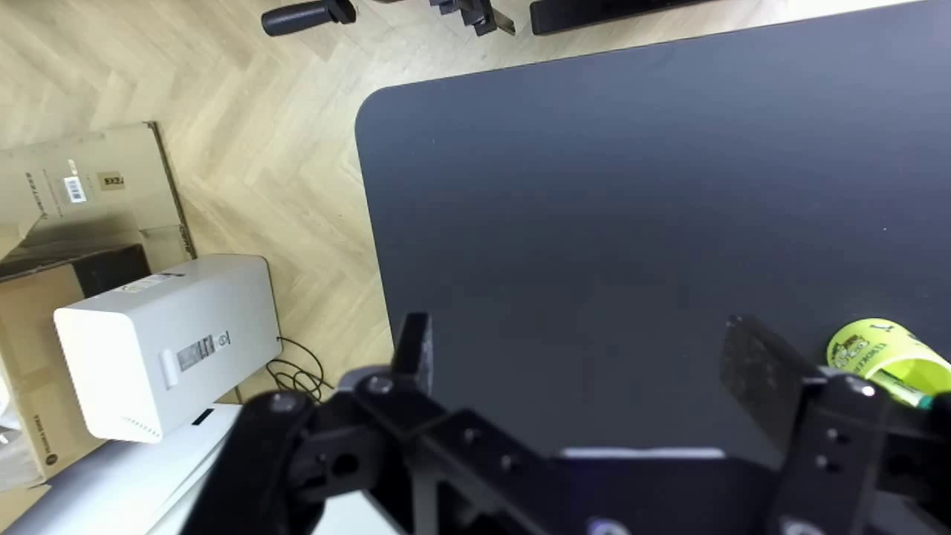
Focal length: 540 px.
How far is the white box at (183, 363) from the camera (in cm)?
141.8
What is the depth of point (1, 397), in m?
1.382
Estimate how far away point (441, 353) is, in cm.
74.2
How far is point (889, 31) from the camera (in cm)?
51.3
